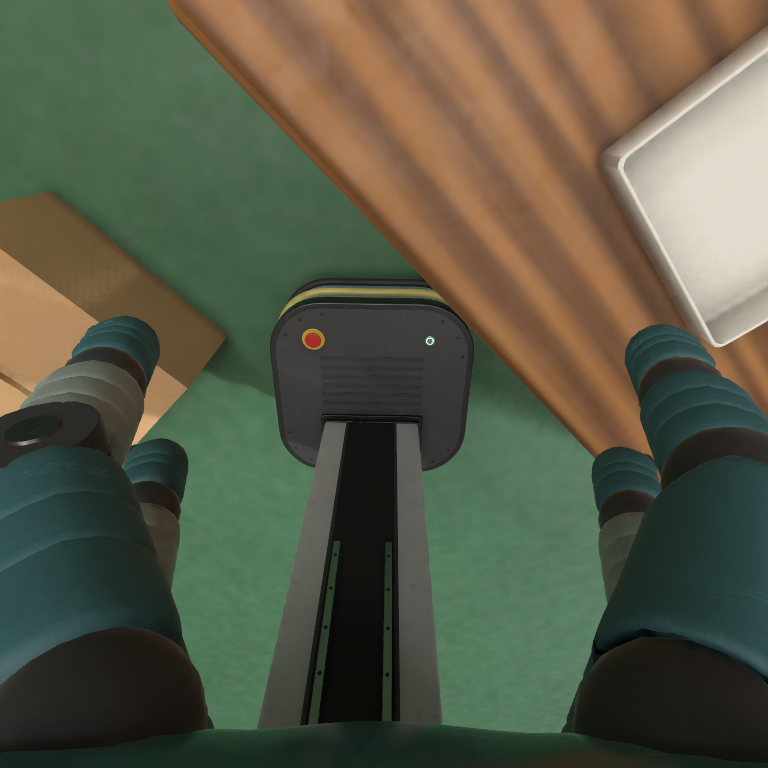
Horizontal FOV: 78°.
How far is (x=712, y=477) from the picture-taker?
0.205ft

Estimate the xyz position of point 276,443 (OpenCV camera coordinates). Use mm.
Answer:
(-325, 180, 1422)

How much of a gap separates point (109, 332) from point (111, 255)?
1.175 m

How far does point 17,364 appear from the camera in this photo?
0.931 metres

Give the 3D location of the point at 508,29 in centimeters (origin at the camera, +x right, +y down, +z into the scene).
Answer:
(7.3, -20.9, 27.7)

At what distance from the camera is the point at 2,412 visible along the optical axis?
1.018 m

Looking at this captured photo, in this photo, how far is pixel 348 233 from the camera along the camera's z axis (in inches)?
43.91

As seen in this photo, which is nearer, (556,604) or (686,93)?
(686,93)

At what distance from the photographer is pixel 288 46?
283 millimetres

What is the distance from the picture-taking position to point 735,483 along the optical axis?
6.0cm

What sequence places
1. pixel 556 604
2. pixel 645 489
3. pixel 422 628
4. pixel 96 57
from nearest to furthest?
pixel 645 489 < pixel 422 628 < pixel 96 57 < pixel 556 604

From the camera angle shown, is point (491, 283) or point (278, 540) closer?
point (491, 283)

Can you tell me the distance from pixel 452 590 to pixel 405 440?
997mm

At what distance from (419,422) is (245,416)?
573 mm

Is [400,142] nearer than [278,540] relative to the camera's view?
Yes

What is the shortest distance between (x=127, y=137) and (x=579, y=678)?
2.468 meters

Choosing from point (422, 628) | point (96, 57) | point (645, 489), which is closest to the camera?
point (645, 489)

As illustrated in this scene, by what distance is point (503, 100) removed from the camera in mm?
295

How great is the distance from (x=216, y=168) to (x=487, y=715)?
8.015ft

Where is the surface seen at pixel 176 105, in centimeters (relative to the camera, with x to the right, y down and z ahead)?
(-43.8, -58.8, 99.3)

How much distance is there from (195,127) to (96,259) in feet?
1.186

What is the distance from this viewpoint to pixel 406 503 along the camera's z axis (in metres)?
0.839

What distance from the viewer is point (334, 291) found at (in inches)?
39.82
